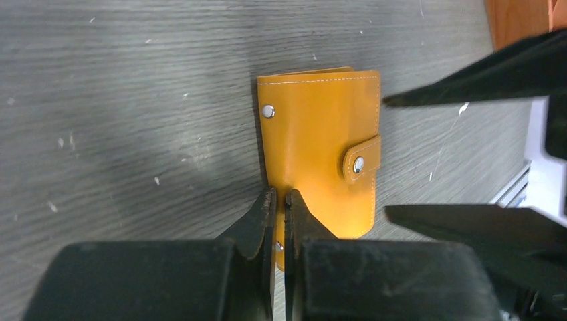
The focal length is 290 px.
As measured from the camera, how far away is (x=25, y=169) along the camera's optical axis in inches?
3.60

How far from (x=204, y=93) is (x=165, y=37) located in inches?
1.02

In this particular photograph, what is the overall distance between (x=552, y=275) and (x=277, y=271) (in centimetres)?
10.4

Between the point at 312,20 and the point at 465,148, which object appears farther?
the point at 465,148

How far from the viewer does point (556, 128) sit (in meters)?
0.13

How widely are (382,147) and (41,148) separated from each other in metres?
0.20

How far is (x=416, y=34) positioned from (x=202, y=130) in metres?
0.19

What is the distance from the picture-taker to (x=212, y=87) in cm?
12.6

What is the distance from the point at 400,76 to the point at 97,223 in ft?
0.69

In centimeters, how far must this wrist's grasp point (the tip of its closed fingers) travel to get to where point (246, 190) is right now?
1.7

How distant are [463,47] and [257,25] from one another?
0.24 m

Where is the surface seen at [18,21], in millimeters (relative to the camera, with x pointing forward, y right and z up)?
(85, -79, 42)

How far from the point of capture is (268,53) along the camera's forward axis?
5.56 inches

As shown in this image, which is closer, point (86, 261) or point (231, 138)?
point (86, 261)

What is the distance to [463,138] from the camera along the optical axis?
314 millimetres

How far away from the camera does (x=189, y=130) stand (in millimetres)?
123

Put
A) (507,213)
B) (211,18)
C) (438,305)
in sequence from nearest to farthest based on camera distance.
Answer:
(438,305), (211,18), (507,213)

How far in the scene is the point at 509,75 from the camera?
0.11 m

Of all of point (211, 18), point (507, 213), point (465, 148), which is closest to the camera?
point (211, 18)

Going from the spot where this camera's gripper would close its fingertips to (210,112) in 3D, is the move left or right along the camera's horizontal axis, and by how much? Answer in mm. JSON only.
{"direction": "left", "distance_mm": 30}

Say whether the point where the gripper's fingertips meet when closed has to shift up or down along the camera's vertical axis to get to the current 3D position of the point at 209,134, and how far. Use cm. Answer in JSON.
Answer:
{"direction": "up", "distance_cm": 3.0}

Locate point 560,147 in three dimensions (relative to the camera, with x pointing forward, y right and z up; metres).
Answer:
(0.134, 0.130, 0.007)

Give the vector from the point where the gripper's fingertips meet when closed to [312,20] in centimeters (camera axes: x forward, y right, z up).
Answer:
(0.6, 1.8, 9.4)

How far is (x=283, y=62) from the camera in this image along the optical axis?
14.7 centimetres

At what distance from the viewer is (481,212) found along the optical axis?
0.14 m

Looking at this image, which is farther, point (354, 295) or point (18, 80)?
point (18, 80)

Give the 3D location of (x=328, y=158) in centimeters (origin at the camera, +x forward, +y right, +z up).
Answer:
(15.6, 2.4, 0.2)
